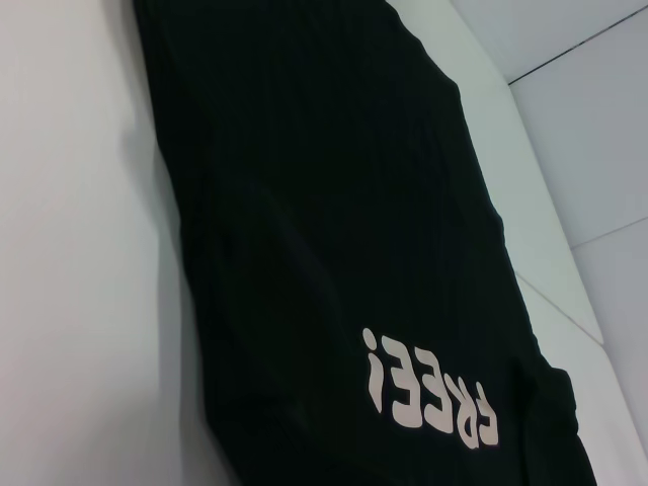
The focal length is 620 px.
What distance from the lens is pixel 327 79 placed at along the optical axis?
0.46 m

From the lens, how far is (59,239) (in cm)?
21.6

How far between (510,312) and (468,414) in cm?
20.4

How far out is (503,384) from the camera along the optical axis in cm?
51.2

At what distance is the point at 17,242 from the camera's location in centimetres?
20.2

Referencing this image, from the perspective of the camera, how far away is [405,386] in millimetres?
368

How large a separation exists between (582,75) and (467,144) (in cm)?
54.4

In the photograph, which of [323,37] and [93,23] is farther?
[323,37]

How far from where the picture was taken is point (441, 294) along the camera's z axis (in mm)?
481

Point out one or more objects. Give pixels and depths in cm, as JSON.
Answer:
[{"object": "shirt", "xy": [334, 203], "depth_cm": 39.5}]

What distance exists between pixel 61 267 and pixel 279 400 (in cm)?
10.3

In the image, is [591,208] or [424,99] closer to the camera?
[424,99]

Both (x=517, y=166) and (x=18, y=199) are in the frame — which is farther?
(x=517, y=166)

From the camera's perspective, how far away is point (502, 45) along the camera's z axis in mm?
1146

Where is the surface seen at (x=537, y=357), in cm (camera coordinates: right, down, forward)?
(21.7, 11.0, 61.4)

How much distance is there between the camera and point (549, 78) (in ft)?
3.87

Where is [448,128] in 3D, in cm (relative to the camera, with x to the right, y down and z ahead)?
(14.5, -13.2, 68.6)

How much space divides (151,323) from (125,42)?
0.461ft
